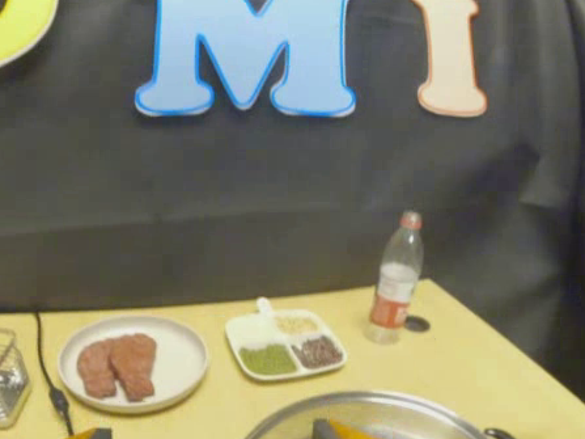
Depth comparison between the point at (198, 346) and the point at (539, 177): which is farther? point at (539, 177)
Depth to the point at (165, 123), please. I need it in cm. Number only. 58.4
what depth is the point at (543, 379) at
I need it in cm. Number only. 54.1
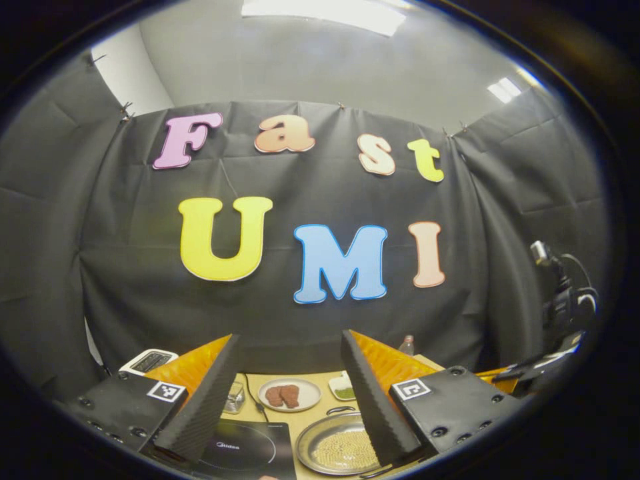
Depth comparison between the point at (413, 236) and the point at (317, 339): which is farther? point at (413, 236)
Depth to the point at (227, 139), please. I need it in cm. Number only. 76.7
what depth is the point at (155, 355) at
I need it in cm. Number only. 42.4
